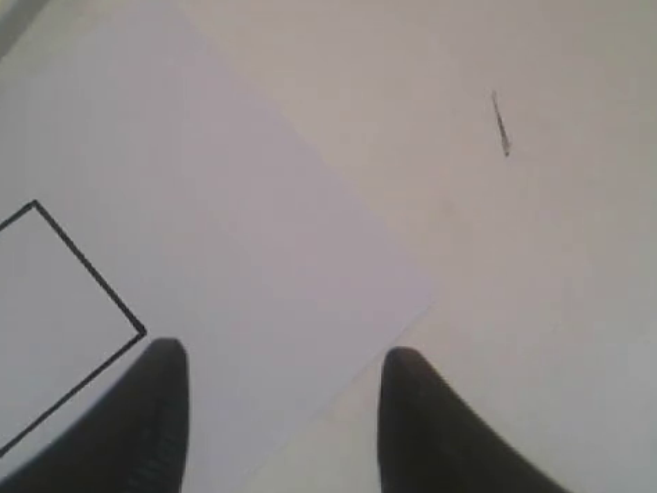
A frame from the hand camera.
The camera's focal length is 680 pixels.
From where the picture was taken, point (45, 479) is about 7 cm away.
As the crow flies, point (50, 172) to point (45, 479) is 29 cm.
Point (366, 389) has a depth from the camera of 32 cm.
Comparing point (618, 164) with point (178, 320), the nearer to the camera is point (178, 320).
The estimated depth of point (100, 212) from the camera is 33 cm.
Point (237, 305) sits 33 cm from the camera.
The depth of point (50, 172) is 33 cm.
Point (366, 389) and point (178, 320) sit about 9 cm from each other.
